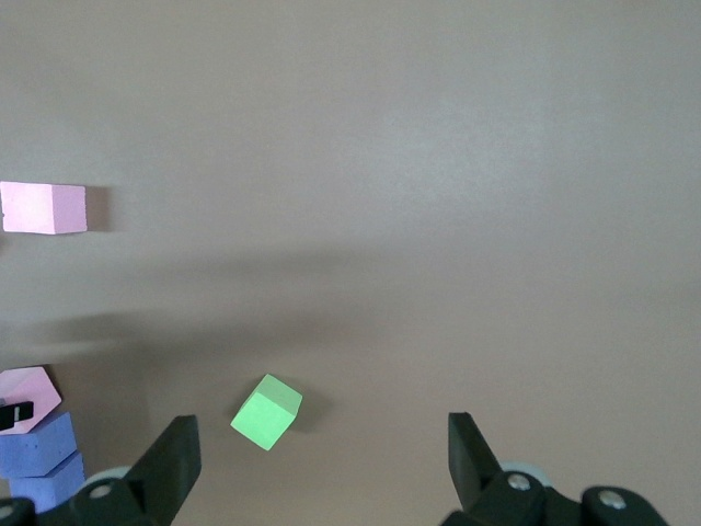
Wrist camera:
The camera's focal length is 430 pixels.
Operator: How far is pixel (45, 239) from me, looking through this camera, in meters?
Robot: Approximately 0.57 meters.
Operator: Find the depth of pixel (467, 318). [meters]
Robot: Approximately 0.56 meters.
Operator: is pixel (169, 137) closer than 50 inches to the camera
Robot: Yes.
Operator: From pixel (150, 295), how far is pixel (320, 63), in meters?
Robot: Approximately 0.38 meters.
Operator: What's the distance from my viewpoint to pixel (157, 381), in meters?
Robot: Approximately 0.59 meters.
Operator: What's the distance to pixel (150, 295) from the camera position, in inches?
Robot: Approximately 22 inches.
